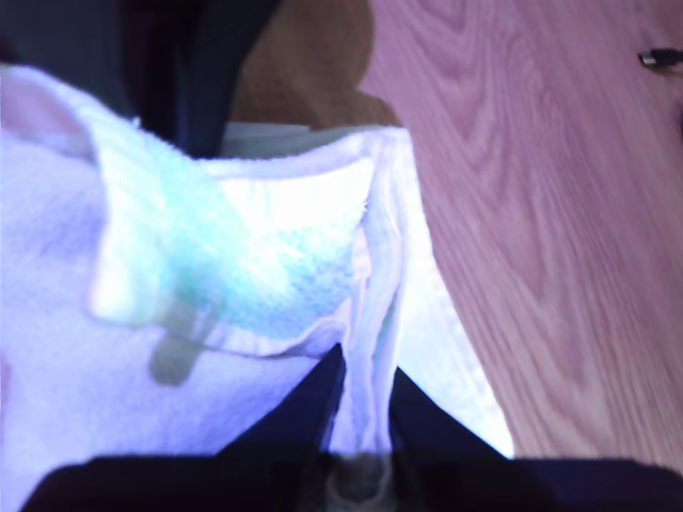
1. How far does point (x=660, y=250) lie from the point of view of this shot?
229 millimetres
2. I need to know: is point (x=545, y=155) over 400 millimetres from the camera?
no
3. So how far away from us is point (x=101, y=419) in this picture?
110 millimetres
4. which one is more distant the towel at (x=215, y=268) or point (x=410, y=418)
the towel at (x=215, y=268)
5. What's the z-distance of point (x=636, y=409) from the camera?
190 millimetres
